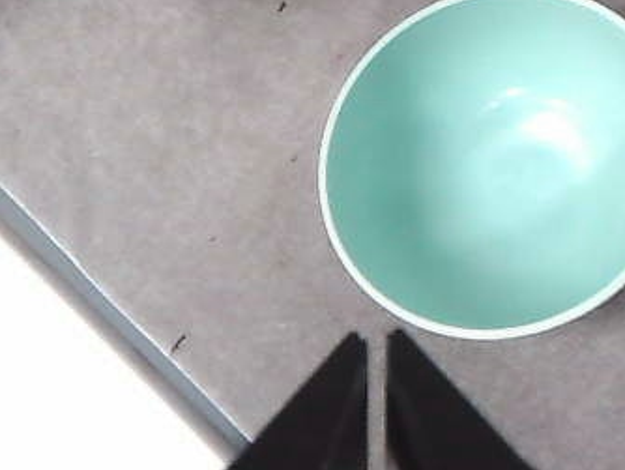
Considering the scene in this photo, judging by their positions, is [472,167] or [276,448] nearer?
[276,448]

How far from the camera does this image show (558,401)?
295 mm

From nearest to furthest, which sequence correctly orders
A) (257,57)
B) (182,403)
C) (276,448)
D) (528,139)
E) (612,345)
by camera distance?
1. (276,448)
2. (612,345)
3. (528,139)
4. (182,403)
5. (257,57)

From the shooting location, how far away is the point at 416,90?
1.034 feet

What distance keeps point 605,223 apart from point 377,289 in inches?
3.32

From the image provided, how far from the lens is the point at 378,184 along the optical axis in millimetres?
315

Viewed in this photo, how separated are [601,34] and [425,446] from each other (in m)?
0.218

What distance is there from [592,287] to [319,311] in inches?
4.70

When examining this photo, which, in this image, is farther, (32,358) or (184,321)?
(32,358)

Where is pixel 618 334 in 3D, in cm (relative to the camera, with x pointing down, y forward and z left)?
(3.5, 29.1, -10.6)

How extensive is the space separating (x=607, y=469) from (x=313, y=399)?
0.214 m

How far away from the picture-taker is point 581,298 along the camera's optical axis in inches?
10.20

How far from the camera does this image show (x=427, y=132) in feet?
1.062

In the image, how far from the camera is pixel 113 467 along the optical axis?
14.51 inches

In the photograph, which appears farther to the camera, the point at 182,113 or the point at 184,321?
the point at 182,113

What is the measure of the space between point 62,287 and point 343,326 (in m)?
0.147

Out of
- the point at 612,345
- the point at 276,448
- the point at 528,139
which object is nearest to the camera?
the point at 276,448

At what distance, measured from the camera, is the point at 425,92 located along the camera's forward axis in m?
0.317

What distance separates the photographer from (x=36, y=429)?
39.1 centimetres

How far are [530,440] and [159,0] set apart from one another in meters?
0.275

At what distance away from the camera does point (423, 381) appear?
0.105 m

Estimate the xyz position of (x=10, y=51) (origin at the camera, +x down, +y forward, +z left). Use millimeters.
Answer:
(-100, 463, 163)

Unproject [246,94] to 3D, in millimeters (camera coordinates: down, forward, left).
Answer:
(-64, 386, 31)
